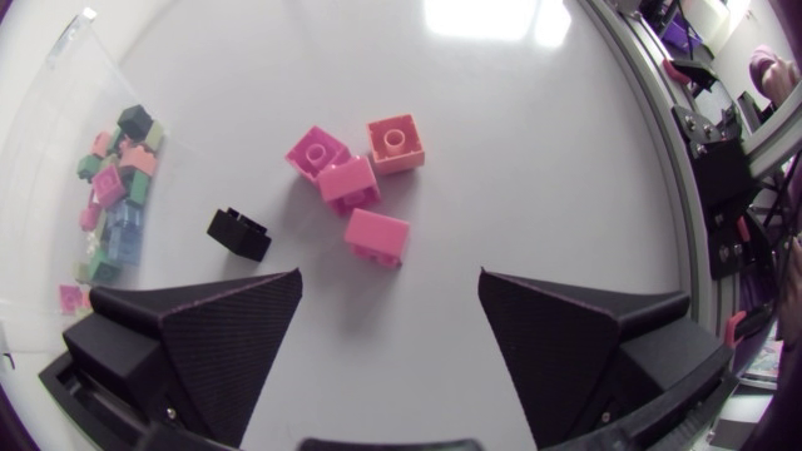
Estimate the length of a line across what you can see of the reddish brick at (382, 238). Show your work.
True span ≈ 3.3 cm
Opposite edges: (346, 228), (406, 246)
Span in pixels = sqrt((406 - 346)^2 + (246 - 228)^2) = 63 px
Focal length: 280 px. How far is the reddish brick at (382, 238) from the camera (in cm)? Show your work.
Depth = focal length * true span / span in pixels = 280 * 3.3 / 63 = 14.7 cm
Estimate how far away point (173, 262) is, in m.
0.19
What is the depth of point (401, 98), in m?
0.21
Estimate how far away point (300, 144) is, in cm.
18.3
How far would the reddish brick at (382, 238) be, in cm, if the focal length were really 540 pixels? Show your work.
Depth = focal length * true span / span in pixels = 540 * 3.3 / 63 = 28.3 cm
